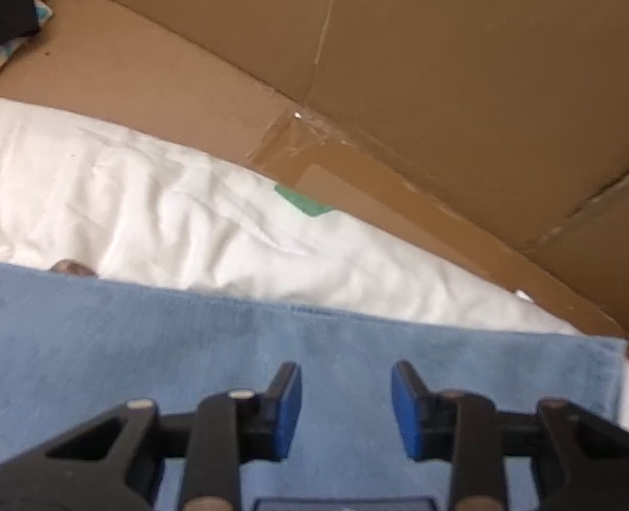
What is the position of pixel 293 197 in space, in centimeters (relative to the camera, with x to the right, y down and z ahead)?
(-1.4, -3.9, 30.8)

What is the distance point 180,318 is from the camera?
0.254 metres

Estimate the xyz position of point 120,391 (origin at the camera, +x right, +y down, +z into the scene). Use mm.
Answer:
(-109, 75, 233)

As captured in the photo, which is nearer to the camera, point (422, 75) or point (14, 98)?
point (422, 75)

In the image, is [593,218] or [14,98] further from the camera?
[14,98]

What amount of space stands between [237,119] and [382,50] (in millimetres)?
131

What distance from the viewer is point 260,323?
0.264 meters

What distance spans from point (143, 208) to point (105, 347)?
9.0 cm

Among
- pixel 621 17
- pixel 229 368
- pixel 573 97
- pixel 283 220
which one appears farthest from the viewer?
pixel 283 220

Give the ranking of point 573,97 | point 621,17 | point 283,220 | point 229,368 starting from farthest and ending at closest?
point 283,220, point 229,368, point 573,97, point 621,17

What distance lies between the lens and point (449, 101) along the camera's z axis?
26.3cm

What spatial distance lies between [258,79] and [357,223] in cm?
15.4

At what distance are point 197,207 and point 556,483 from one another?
257 mm

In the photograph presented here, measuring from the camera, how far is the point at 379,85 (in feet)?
0.950

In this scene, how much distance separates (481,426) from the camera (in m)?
0.084

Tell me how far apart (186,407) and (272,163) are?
0.182m

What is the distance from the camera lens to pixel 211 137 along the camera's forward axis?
334 mm

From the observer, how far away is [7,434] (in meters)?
0.210

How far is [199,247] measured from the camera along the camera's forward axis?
0.275 metres

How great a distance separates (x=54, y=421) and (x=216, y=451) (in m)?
0.201

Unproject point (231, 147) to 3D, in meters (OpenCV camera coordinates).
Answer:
(-0.062, -0.080, 0.333)

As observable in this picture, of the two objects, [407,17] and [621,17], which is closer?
[621,17]

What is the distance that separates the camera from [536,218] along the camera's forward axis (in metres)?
0.292
